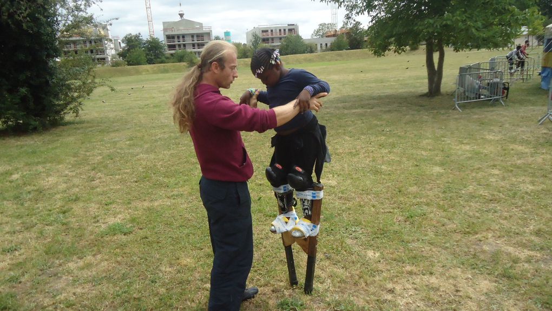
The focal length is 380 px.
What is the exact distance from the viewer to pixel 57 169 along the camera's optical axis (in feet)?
24.6

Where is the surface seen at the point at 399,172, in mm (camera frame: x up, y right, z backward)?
(-274, 2044, -6258)

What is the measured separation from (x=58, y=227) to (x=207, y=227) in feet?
6.50

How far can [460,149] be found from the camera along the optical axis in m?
7.38

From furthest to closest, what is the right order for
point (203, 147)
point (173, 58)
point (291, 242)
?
point (173, 58) → point (291, 242) → point (203, 147)

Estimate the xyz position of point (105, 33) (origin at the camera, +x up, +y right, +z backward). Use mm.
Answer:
(4435, -6213, -13758)

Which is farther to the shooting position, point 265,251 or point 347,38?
point 347,38

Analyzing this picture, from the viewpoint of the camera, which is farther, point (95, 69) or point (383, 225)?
point (95, 69)

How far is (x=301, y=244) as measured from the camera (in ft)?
10.2

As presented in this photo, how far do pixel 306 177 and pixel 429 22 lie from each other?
9993 mm

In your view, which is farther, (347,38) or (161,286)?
(347,38)

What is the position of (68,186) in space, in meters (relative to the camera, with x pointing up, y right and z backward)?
(-0.53, -3.58, -6.51)

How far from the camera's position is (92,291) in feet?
11.3

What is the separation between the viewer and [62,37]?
11.6m

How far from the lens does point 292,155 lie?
9.95 feet

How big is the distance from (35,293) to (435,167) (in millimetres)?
5817

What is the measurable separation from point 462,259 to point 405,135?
5.41 meters

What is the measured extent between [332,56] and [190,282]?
2330 inches

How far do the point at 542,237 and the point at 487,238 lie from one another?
21.6 inches

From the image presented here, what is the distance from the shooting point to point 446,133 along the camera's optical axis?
343 inches

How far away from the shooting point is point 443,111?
11672 millimetres

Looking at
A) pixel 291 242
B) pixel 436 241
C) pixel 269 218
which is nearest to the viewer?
pixel 291 242

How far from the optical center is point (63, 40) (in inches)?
459
